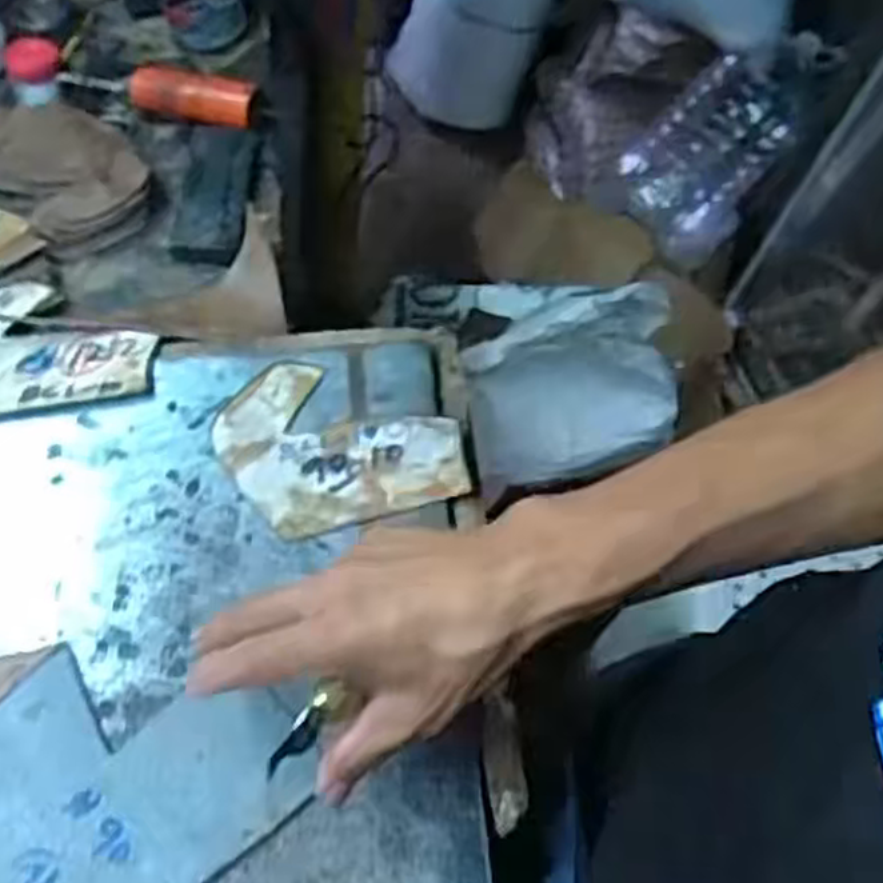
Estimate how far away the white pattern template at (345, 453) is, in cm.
60.5
